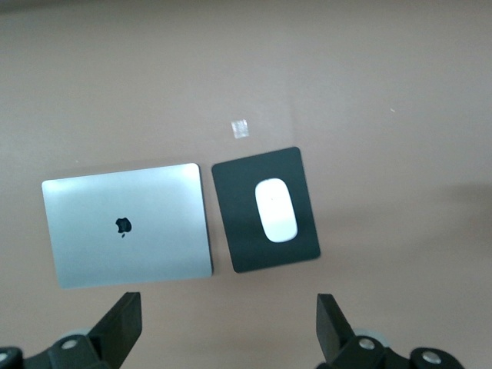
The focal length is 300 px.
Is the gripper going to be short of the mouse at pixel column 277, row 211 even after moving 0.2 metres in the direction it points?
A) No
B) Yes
B) Yes
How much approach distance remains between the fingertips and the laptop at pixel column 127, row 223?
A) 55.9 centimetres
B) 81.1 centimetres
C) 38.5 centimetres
C) 38.5 centimetres
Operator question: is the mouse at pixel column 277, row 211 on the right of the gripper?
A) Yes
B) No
A) Yes
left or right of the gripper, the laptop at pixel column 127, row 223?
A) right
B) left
B) left
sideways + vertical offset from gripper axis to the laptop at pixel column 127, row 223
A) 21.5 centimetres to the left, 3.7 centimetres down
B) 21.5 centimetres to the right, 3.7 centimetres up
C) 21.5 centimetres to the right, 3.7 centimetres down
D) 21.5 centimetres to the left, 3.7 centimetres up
A) 21.5 centimetres to the left, 3.7 centimetres down
